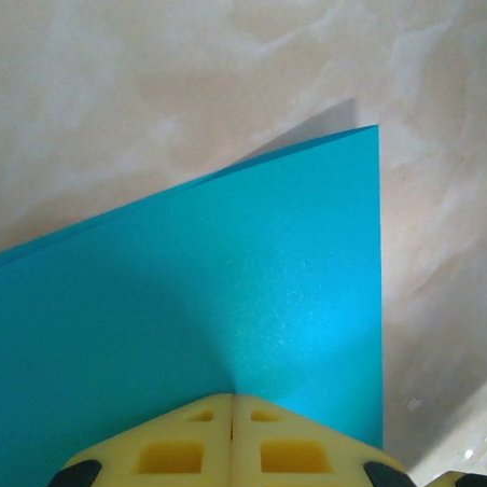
Query: How much up-down offset separates the flat sheet at pixel (213, 269) from the TCP's approach line in the tool frame? Roughly is fine. Answer in a sentence.
Result: The vertical component of the flat sheet at pixel (213, 269)'s offset from the gripper axis, in the wrist image, is 4 cm up.
